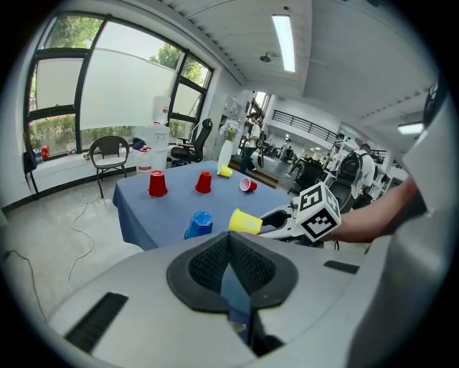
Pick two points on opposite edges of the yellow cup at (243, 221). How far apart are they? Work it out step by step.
Physical size ≈ 8.4 cm
Opposite edges: (230, 218), (261, 226)
Apparent size = √((261 − 230)² + (226 − 218)²) = 32 px
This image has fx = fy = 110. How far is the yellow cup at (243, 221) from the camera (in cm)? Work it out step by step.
Depth = focal length × physical size / apparent size = 110 × 8.4 / 32 = 28.9 cm
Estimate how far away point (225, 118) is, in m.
2.561
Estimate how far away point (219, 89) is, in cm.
241.9
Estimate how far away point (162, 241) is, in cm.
22.2
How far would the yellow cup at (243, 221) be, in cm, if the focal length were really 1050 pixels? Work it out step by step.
Depth = focal length × physical size / apparent size = 1050 × 8.4 / 32 = 275.6 cm
